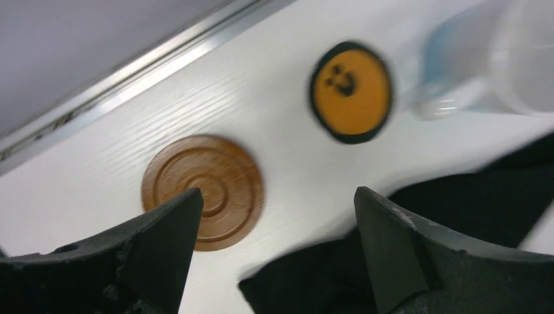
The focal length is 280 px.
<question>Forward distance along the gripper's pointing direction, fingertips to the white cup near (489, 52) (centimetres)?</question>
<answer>8.3 cm</answer>
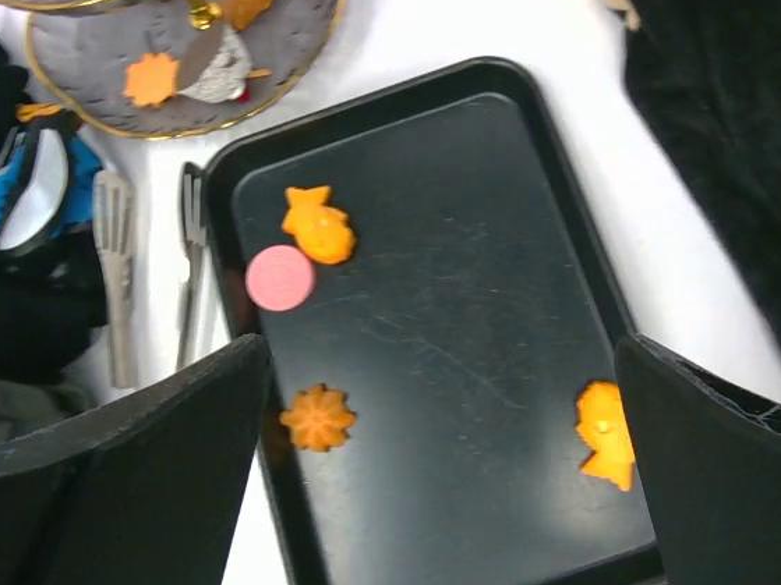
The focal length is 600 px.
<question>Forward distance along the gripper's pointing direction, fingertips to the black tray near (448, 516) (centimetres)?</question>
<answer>3.8 cm</answer>
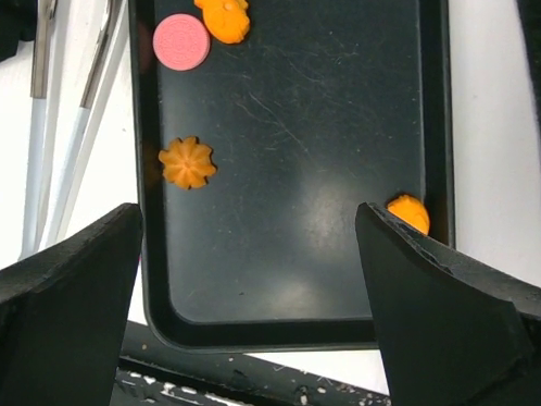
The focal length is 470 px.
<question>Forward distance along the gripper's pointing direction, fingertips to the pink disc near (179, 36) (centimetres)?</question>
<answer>23.0 cm</answer>
